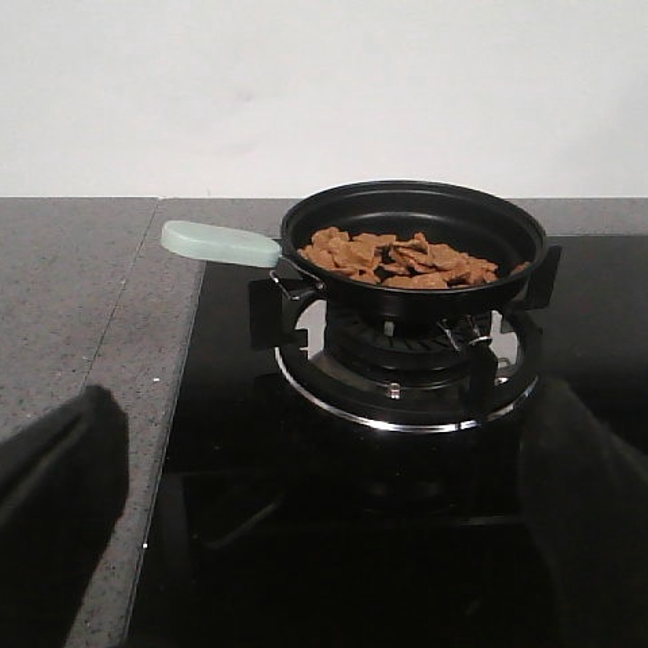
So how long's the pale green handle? 6.2 centimeters.
